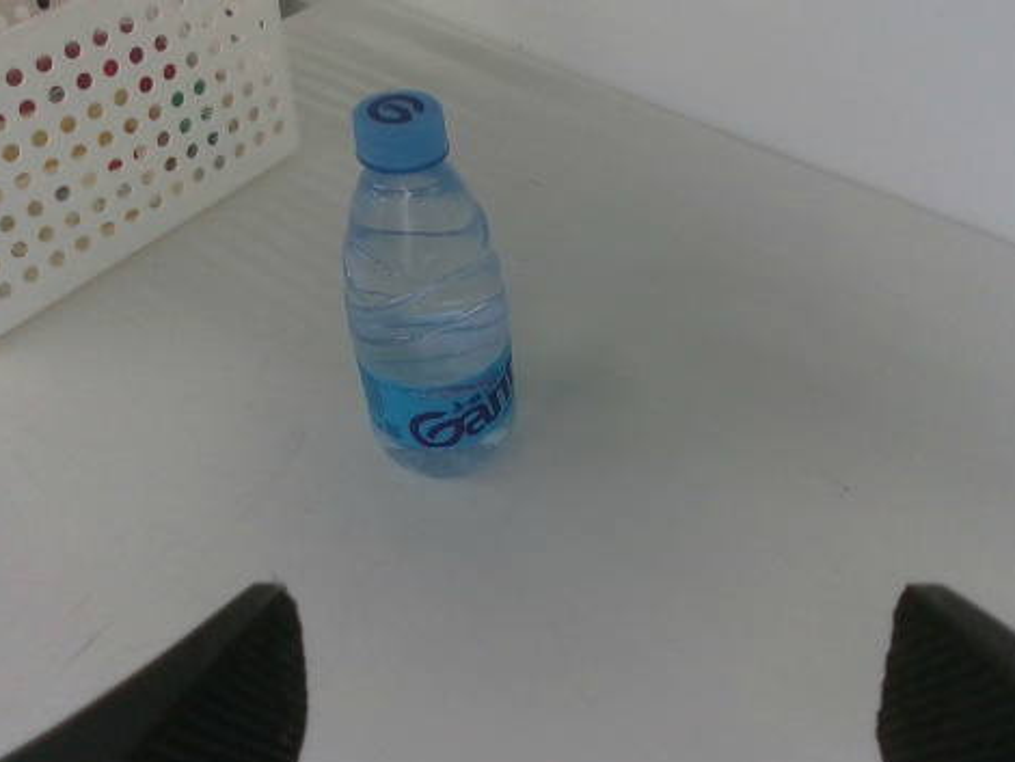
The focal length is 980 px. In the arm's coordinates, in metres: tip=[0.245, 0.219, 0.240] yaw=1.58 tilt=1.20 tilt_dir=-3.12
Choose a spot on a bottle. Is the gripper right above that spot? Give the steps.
Bottle: at (428, 305)
Spot straight below the gripper: below the image
Offset right in the image: about -0.055 m
Offset up in the image: about 0.219 m
Image right, in the arm's axes = (cos(yaw), sin(yaw)) = (cos(1.58), sin(1.58)) = (-0.009, 1.000)
Image up, in the arm's axes = (-sin(yaw), cos(yaw)) = (-1.000, -0.009)
Move = offset right * image right + offset up * image up = -0.055 * (-0.009, 1.000) + 0.219 * (-1.000, -0.009) = (-0.219, -0.057) m
Target = tip + move = (0.245, 0.219) + (-0.219, -0.057) = (0.026, 0.162) m
Length of the move = sqrt((-0.219)^2 + (-0.057)^2) = 0.226 m
Lined up (within 0.02 m)? 0.226 >= 0.02, so no
